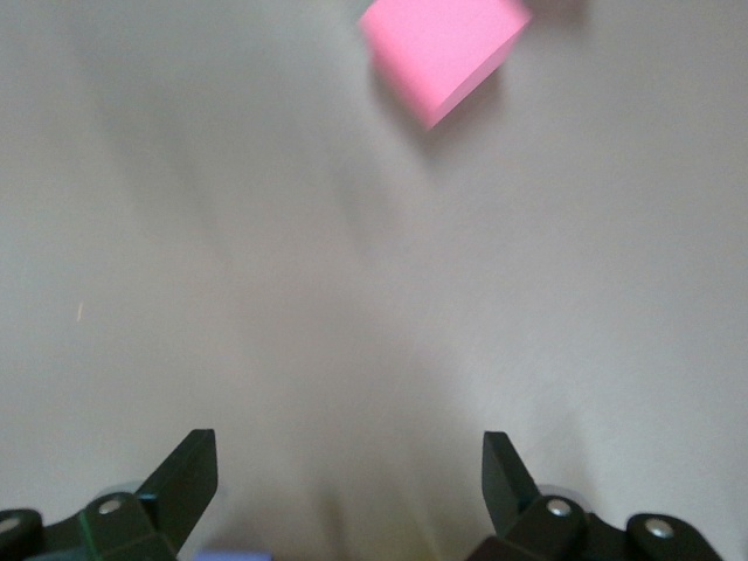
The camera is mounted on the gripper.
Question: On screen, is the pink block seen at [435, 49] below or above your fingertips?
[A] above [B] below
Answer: [A]

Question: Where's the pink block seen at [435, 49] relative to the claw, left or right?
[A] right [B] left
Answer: [A]

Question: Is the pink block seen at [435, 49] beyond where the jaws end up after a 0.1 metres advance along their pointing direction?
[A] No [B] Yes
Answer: [A]

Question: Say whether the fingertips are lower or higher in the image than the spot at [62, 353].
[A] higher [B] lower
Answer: [B]

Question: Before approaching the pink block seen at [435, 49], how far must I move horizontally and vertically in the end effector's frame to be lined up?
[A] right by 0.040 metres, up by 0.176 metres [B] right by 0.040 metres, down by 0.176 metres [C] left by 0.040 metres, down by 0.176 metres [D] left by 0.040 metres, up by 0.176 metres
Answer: [A]

